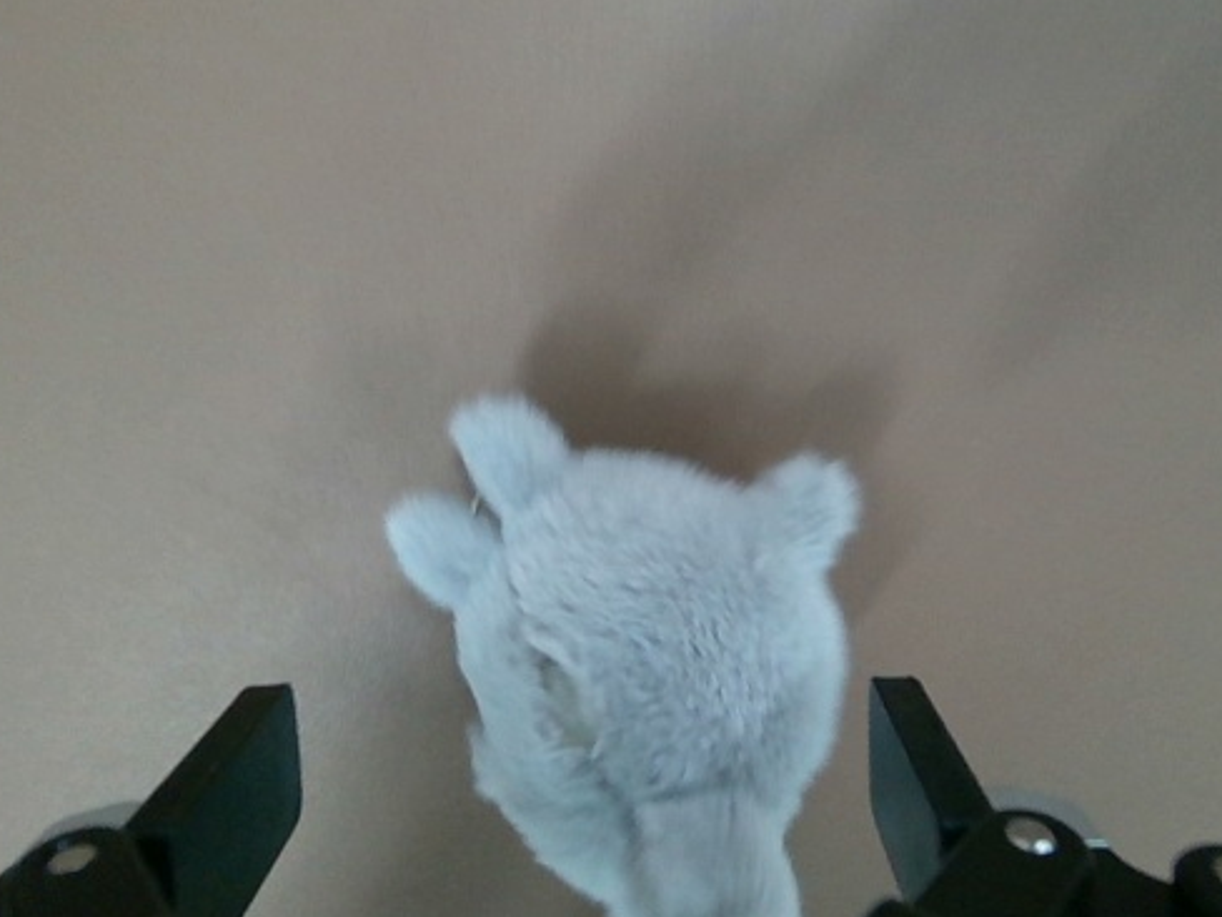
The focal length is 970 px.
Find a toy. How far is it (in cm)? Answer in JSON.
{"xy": [649, 670], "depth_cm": 16.3}
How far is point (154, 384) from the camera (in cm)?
23.9
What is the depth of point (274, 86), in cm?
22.7
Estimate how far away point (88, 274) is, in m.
0.235
